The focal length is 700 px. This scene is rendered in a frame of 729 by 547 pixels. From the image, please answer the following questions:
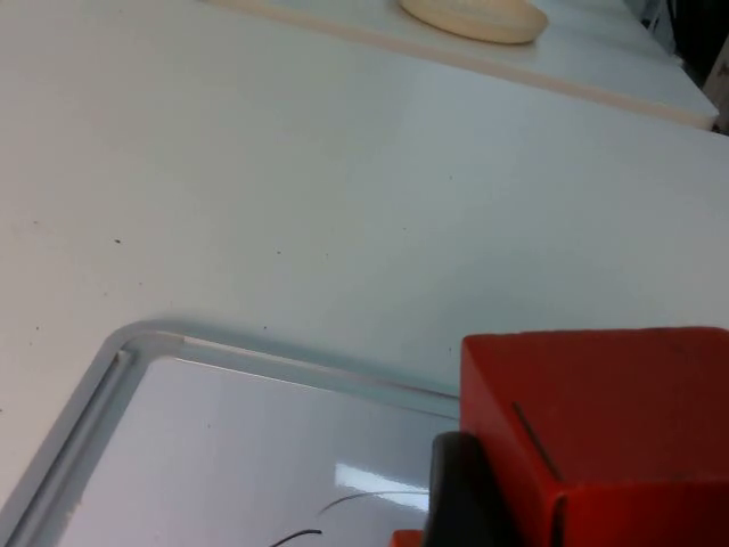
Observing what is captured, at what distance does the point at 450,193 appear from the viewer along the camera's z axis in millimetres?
441

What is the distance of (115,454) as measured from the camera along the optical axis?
22.8 cm

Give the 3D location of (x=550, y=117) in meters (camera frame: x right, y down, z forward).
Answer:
(0.154, -0.142, 0.595)

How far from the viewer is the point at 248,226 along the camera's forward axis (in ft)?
1.19

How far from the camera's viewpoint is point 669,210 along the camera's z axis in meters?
0.48

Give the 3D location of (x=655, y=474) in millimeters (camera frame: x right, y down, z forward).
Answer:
(34, 23, 84)

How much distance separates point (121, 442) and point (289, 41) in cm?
47.5

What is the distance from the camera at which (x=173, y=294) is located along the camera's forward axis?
30.4 cm

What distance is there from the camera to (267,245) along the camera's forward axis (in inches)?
13.78

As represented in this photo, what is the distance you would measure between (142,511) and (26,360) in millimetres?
82

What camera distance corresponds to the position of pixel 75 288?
29.5cm

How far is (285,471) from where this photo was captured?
0.23m

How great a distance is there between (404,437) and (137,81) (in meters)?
0.34

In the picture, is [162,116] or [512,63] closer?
[162,116]

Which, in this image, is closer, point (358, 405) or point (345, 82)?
point (358, 405)

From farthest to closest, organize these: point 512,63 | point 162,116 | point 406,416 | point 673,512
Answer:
point 512,63 → point 162,116 → point 406,416 → point 673,512

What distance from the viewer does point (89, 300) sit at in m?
0.29

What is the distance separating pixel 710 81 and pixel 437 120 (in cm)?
95.6

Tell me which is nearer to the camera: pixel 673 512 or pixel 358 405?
pixel 673 512

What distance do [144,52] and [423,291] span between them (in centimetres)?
32.4

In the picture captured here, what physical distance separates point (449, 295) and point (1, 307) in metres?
0.20

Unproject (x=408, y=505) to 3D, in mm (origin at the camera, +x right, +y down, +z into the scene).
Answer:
(13, 73, 234)

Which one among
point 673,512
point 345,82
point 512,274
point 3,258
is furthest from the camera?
point 345,82
